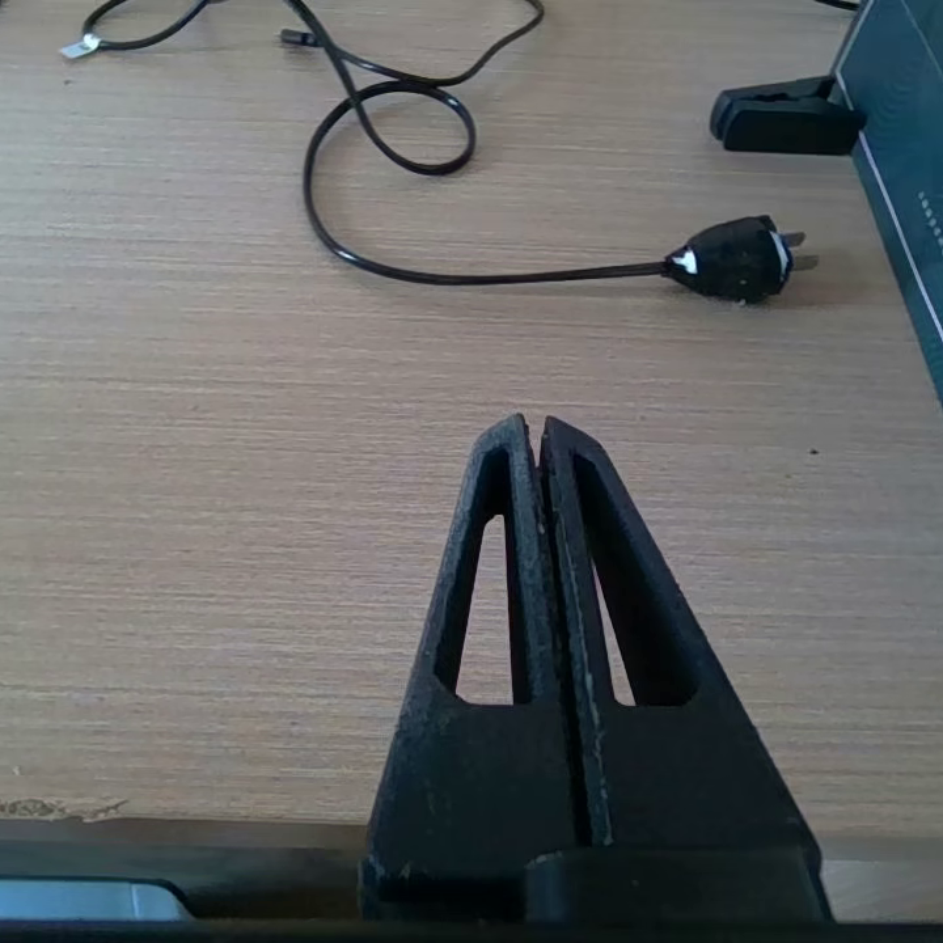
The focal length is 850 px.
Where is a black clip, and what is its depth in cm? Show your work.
Pixel: (778, 119)
Opposite edges: (711, 115), (863, 115)
Span in the image = 863 - 711 = 152 px
Real span ~ 6.3 cm
Distance = focal length * real span / span in the image = 850 * 6.3 / 152 = 35.2 cm
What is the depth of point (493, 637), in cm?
24.9
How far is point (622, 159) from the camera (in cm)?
36.5
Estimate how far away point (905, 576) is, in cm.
26.5
